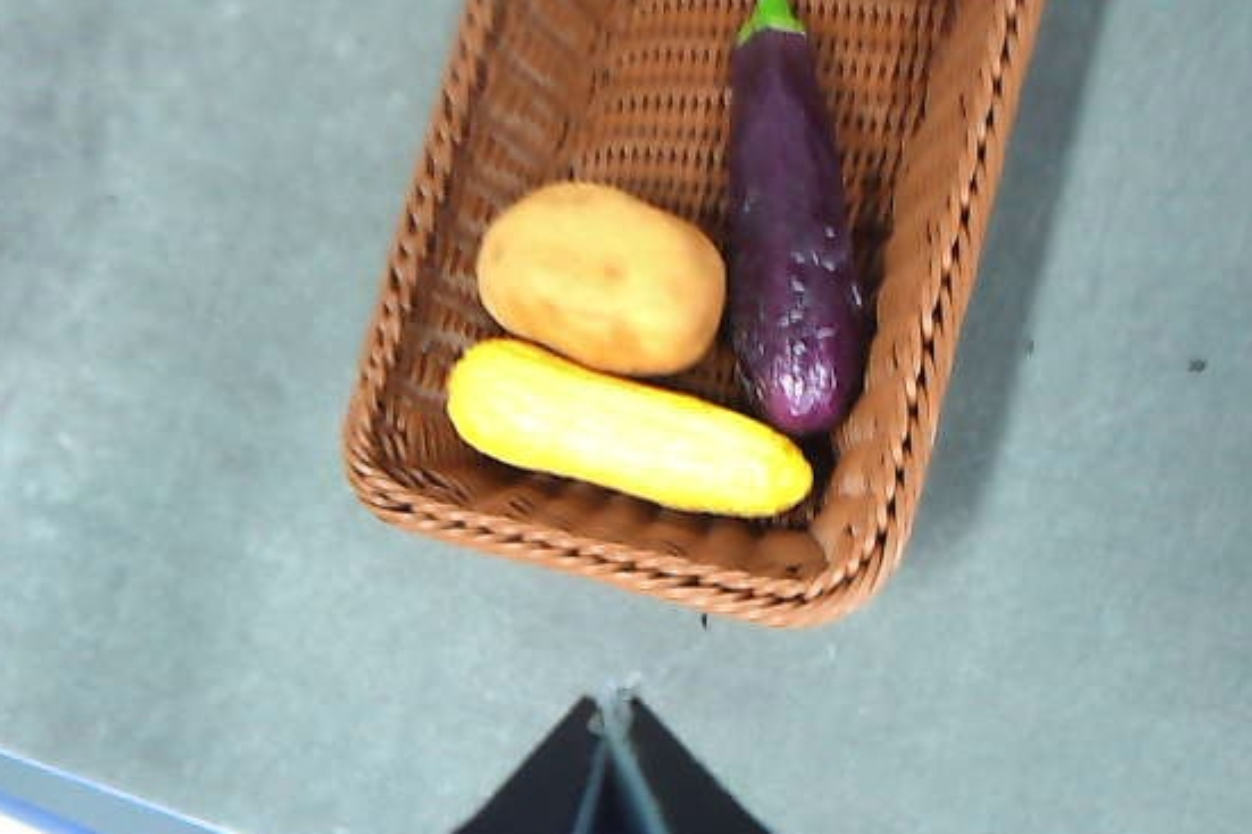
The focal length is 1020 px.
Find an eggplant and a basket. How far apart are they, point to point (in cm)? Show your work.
Eggplant: at (794, 228), depth ≈ 33.3 cm
Basket: at (560, 510), depth ≈ 35.0 cm
Gap in the image plane ≈ 12.0 cm
Depth gap = 35.0 - 33.3 = 1.7 cm
Straight-line distance = √(gap in the image plane² + depth gap²) = √(12.0² + 1.7²) = 12.1 cm
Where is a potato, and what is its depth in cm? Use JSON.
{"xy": [601, 276], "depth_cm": 32.9}
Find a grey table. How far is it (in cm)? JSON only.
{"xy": [128, 319], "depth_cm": 46.4}
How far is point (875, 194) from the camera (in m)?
0.372
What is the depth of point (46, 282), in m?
0.480
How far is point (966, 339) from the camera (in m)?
0.366
